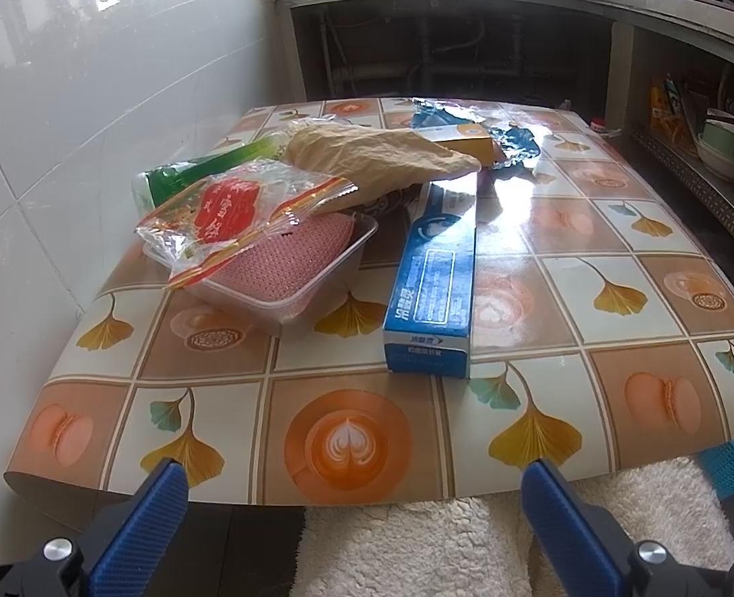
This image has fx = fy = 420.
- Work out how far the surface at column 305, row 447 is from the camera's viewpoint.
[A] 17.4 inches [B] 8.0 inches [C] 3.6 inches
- B
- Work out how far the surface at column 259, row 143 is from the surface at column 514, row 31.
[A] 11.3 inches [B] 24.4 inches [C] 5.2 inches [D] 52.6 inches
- D
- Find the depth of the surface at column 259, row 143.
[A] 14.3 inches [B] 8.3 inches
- A
